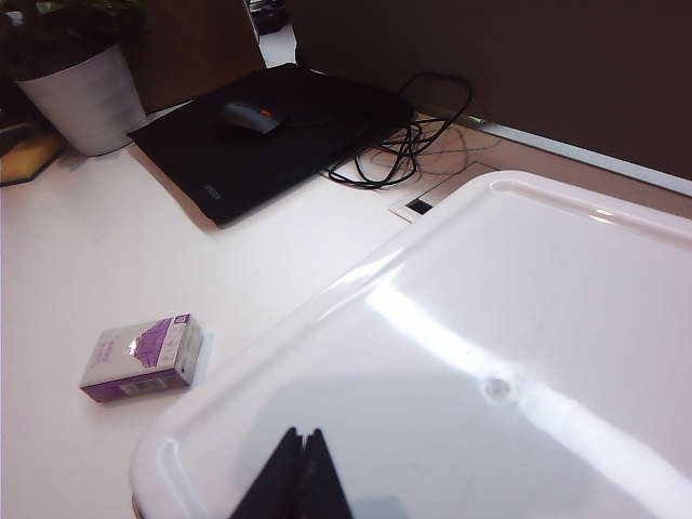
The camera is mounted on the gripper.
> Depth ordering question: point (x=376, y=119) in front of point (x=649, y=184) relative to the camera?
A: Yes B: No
B
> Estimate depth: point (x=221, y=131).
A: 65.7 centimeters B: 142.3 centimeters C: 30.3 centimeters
A
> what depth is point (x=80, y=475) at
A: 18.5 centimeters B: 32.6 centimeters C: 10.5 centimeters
B
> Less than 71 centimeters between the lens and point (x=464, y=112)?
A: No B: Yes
B
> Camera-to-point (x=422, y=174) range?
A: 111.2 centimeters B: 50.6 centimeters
B
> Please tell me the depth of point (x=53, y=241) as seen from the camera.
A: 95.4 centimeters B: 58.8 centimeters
B
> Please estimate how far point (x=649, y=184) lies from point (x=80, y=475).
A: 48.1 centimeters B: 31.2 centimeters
A
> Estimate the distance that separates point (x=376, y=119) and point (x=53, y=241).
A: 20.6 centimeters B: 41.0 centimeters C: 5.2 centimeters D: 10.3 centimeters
B
